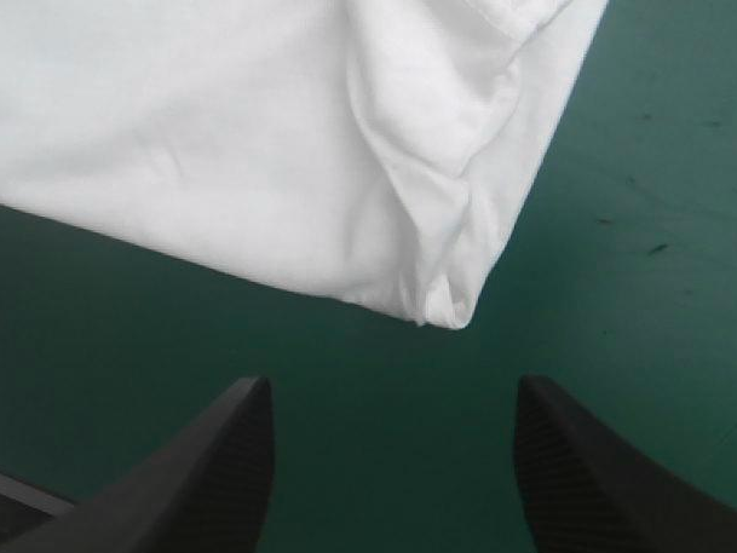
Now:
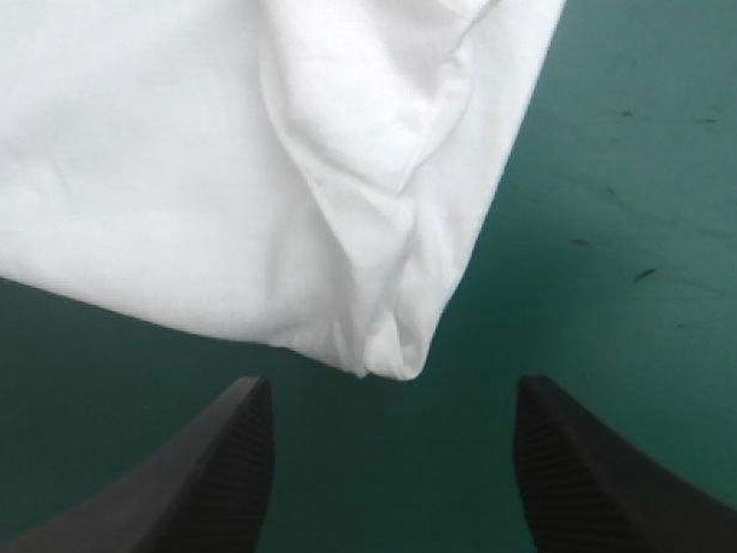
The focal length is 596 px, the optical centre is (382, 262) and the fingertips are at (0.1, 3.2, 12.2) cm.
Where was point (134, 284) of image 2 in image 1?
[234, 248]
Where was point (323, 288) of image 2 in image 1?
[391, 252]
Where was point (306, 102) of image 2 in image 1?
[388, 103]
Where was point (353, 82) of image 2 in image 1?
[421, 88]
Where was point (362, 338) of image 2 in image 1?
[423, 292]
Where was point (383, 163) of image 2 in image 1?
[446, 153]
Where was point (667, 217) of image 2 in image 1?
[678, 202]
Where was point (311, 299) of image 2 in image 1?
[380, 260]
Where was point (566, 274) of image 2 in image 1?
[591, 247]
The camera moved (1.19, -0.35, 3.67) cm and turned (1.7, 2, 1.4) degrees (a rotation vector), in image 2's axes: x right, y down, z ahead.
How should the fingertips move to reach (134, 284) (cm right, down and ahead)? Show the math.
Same point in image 1: (234, 248)
Lens distortion: small
With the camera's turn undone = (234, 248) rotated by (-1.7, -2, -1.4) degrees = (212, 270)
Disparity in x = 212 - 134 = 78 px
Pixels from centre = 212 - 382 = -170 px
Depth = (focal length * move right - pixels from centre * move ahead) / disparity = (596 * 1.19 - (-170) * 3.67) / 78 = (709.24 - (-623.9)) / 78 = 1333.14 / 78 = 17.1 cm
Right of the camera = (x - centre x) * depth / focal length = (134 - 382) * 17.1 / 596 = -7.1 cm
Down from the camera = (y - centre y) * depth / focal length = (284 - 262) * 17.1 / 596 = 0.6 cm
From the fingertips = (right, down, depth) - fingertips = (-7.1, 0.6, 17.1) - (0.1, 3.2, 12.2) = (-7.2, -2.6, 4.9) cm
Would closing now pinch that exact spot? no
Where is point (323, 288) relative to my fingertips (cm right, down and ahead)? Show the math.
Same point in image 1: (391, 252)
Lens distortion: small
With the camera's turn undone = (391, 252) rotated by (-1.7, -2, -1.4) degrees = (370, 270)
Disparity in x = 370 - 323 = 47 px
Pixels from centre = 370 - 382 = -12 px
Depth = (focal length * move right - pixels from centre * move ahead) / disparity = (596 * 1.19 - (-12) * 3.67) / 47 = (709.24 - (-44.04)) / 47 = 753.28 / 47 = 16.0 cm
Right of the camera = (x - centre x) * depth / focal length = (323 - 382) * 16.0 / 596 = -1.6 cm
Down from the camera = (y - centre y) * depth / focal length = (288 - 262) * 16.0 / 596 = 0.7 cm
From the fingertips = (right, down, depth) - fingertips = (-1.6, 0.7, 16.0) - (0.1, 3.2, 12.2) = (-1.7, -2.5, 3.8) cm
Would closing now pinch that exact spot? no
